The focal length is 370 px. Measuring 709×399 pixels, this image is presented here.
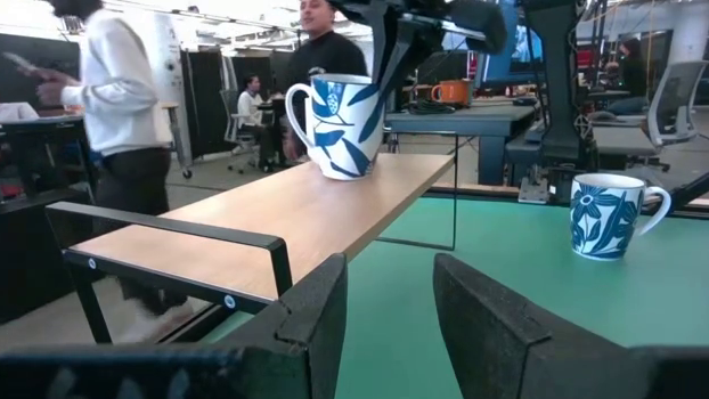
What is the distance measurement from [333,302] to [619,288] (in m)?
0.49

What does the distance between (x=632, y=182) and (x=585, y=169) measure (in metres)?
0.18

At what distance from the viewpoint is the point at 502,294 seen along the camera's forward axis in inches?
2.97

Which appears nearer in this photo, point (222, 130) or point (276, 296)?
point (276, 296)

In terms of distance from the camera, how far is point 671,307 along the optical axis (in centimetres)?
39.4

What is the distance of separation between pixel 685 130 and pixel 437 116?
3.39m

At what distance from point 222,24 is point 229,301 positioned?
187.26 inches

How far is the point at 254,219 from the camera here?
312 millimetres

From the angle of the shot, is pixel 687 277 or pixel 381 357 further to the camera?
pixel 687 277

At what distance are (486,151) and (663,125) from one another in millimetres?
3127

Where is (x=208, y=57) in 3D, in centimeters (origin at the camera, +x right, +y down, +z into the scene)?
(-151.6, -146.9, 383.6)

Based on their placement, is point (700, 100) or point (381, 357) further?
point (700, 100)

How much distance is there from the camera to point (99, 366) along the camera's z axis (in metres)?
0.04

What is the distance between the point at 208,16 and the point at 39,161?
2.86 meters

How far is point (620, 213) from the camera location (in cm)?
47.2

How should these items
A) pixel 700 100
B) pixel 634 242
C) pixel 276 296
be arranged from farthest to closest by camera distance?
pixel 700 100
pixel 634 242
pixel 276 296

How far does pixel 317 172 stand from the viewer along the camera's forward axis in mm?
467

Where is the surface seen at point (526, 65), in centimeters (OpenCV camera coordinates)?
(47.0, -36.7, 100.7)

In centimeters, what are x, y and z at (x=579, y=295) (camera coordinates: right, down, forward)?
(26.4, 11.3, 42.6)

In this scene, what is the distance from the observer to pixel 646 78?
3.33 metres

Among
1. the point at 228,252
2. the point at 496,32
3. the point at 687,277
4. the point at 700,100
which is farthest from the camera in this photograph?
the point at 700,100

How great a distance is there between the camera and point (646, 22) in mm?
3229

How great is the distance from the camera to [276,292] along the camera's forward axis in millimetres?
189
